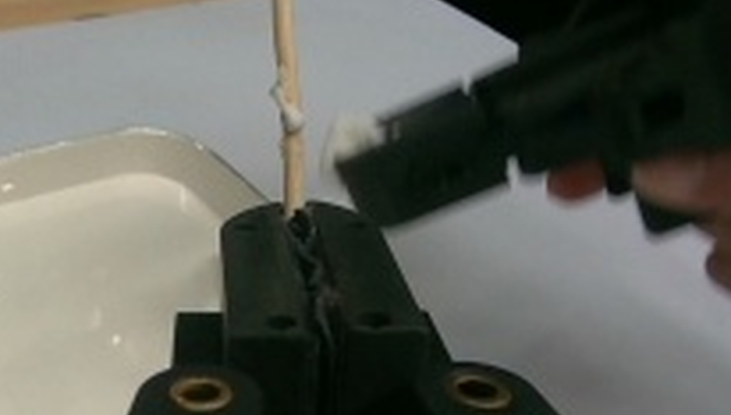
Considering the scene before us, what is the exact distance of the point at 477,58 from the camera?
1.745 feet

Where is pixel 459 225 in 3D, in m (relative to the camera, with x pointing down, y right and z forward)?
(0.009, 0.041, 0.366)

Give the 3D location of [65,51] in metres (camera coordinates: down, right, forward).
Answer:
(-0.080, -0.152, 0.375)

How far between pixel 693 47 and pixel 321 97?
0.868 feet

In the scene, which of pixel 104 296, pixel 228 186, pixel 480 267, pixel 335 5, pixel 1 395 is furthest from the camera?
pixel 335 5

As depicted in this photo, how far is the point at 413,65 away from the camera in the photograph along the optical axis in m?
0.49

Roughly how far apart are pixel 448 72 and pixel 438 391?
1.436ft

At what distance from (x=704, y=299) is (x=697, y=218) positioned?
17.9 cm

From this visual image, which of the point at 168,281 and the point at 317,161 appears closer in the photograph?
the point at 168,281

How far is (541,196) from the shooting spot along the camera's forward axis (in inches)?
16.24

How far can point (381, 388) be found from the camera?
79 mm

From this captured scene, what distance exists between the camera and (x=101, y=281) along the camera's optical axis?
0.26m

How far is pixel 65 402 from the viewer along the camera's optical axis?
214 mm

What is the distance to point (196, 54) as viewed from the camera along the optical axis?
413 mm

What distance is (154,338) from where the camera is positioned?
0.806ft

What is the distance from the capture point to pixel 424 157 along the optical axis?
206mm

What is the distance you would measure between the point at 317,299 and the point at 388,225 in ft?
0.42

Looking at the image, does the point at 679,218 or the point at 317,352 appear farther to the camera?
the point at 679,218

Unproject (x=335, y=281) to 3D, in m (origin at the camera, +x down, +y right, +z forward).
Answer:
(0.008, -0.004, 0.087)

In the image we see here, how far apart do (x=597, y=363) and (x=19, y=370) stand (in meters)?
0.22

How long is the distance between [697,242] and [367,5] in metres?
0.26

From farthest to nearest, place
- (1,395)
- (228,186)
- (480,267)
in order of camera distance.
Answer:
(480,267), (228,186), (1,395)

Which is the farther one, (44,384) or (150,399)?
(44,384)
